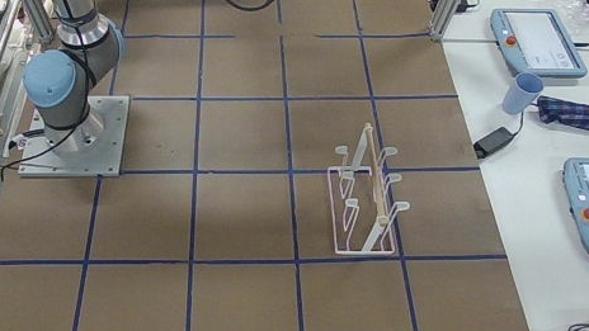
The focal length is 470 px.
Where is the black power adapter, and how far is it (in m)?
(486, 145), 1.282 m
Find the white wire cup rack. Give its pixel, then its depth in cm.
(362, 214), 111.6 cm
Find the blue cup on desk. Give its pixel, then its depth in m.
(527, 86), 1.309 m
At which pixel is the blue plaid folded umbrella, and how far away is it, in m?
(551, 109), 1.329 m
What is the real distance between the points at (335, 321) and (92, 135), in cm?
73.2
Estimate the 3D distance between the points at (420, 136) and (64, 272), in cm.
94.6
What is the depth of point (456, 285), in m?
1.03
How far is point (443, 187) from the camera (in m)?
1.15
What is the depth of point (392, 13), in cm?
146.6
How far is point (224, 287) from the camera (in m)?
1.03
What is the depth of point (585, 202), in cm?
117.6
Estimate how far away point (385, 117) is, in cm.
126.3
